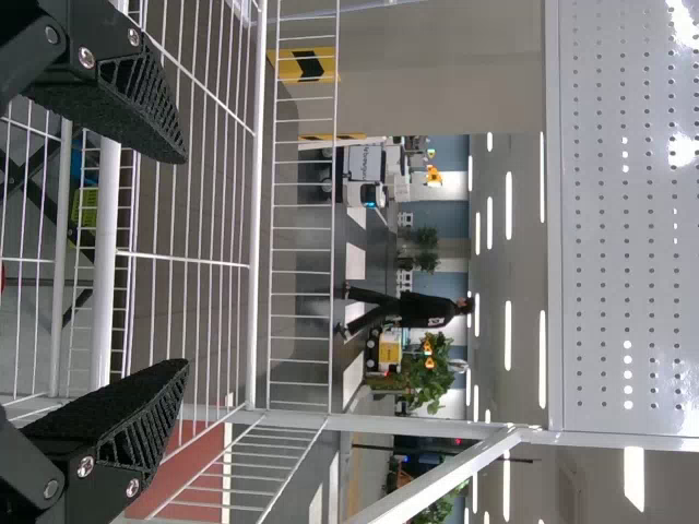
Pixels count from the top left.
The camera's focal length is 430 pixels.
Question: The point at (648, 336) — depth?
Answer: approx. 18.1 inches

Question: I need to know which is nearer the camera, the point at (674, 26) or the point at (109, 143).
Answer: the point at (109, 143)

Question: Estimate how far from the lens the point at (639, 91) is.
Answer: approx. 18.7 inches

